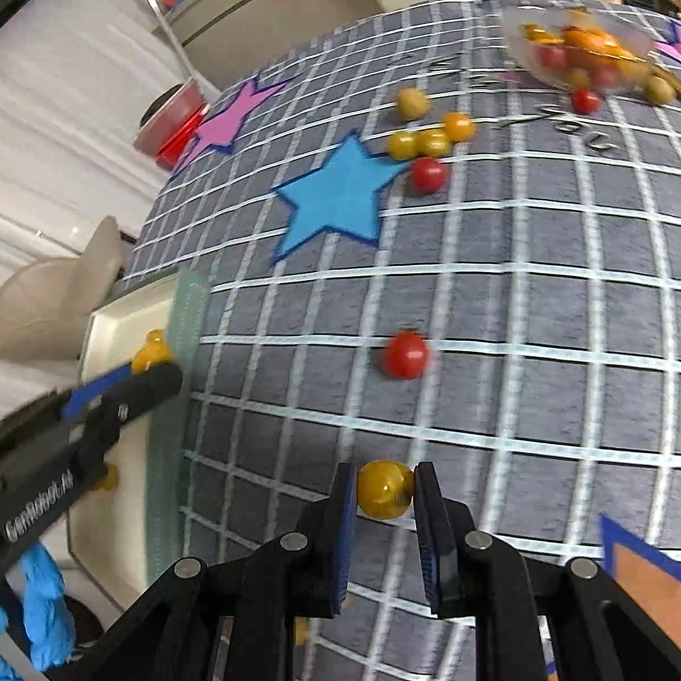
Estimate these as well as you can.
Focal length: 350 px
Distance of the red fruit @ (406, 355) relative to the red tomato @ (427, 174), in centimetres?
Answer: 11.0cm.
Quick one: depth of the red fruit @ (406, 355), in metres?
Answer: 0.159m.
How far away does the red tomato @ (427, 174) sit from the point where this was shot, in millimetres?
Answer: 176mm.
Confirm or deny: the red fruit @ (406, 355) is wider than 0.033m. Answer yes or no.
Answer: No.
